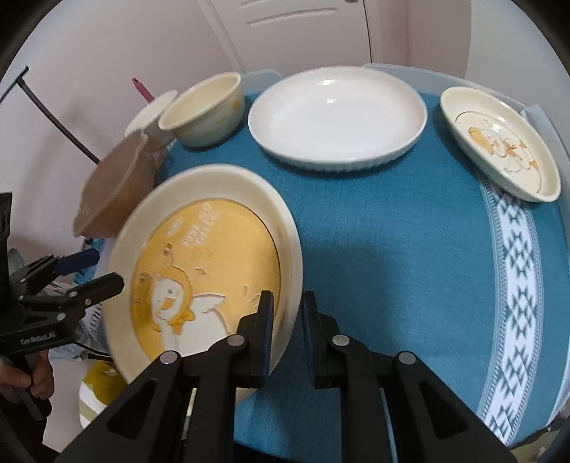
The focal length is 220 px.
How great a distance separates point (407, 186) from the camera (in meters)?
0.161

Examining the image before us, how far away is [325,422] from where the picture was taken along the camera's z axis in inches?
4.22

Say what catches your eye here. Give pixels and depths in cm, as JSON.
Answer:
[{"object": "white oval dish", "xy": [338, 118], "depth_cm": 20.9}, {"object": "teal tablecloth", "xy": [392, 256], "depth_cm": 14.3}]

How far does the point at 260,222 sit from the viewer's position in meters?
0.162

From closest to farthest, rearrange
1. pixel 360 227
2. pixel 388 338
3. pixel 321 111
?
1. pixel 388 338
2. pixel 360 227
3. pixel 321 111

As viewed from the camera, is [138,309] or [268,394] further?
[138,309]

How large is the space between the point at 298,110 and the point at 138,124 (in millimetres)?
306

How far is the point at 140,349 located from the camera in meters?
0.146

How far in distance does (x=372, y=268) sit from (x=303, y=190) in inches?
3.45

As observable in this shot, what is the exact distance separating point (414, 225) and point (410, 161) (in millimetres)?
69

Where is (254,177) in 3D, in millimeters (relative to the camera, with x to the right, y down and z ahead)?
(-21, -49, 154)

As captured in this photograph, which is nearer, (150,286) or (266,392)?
(266,392)

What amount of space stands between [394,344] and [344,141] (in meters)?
0.184

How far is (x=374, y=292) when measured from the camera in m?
0.138

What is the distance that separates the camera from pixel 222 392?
0.051 metres

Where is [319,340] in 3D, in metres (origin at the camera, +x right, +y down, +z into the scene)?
(0.014, 0.037, 0.077)

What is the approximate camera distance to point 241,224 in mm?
167

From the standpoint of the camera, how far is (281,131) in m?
0.216
